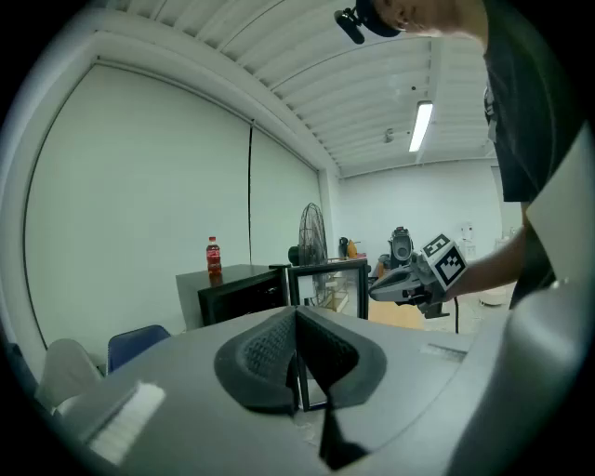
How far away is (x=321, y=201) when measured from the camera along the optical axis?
113.01 inches

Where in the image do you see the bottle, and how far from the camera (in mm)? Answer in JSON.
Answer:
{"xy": [215, 257], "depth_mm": 544}

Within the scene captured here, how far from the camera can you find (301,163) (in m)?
2.300

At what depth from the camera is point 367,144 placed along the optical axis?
239.5 centimetres

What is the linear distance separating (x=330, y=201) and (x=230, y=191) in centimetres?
212.4

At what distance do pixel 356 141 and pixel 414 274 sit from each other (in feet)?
9.928

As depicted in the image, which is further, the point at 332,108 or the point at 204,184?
the point at 332,108

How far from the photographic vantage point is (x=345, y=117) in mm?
1753

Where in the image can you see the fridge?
[237, 293]

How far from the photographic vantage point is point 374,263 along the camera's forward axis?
10.316 feet

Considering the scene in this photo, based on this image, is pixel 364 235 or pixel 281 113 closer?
pixel 281 113

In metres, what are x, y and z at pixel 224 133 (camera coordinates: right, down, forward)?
(-0.690, -0.983, 1.056)

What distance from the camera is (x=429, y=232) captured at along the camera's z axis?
2.609m

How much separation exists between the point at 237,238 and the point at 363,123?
102.47 inches

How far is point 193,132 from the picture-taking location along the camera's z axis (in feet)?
2.667

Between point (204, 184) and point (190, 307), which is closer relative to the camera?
point (190, 307)

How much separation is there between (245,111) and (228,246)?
1490mm

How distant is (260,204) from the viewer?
145.5 centimetres

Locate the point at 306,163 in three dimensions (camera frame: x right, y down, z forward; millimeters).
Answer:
(159, -1397, 2450)
